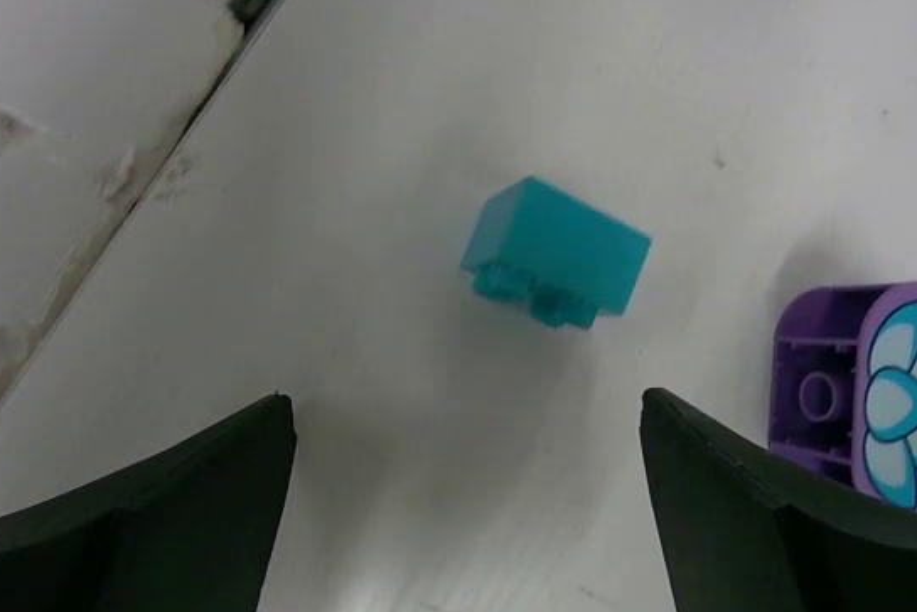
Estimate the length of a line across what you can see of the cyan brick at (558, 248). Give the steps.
Physical span ≈ 2.8 cm
Edge pixels: (529, 312), (580, 201)
Apparent span = sqrt((580 - 529)^2 + (312 - 201)^2) = 122 px
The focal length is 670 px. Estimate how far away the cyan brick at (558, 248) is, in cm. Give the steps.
Distance from the camera = focal length * physical span / apparent span = 670 * 2.8 / 122 = 15.4 cm
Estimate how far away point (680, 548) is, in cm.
11.9
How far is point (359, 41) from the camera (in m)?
0.16
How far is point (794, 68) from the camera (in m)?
0.19
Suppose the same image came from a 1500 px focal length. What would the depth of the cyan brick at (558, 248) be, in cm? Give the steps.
Distance from the camera = focal length * physical span / apparent span = 1500 * 2.8 / 122 = 34.4 cm
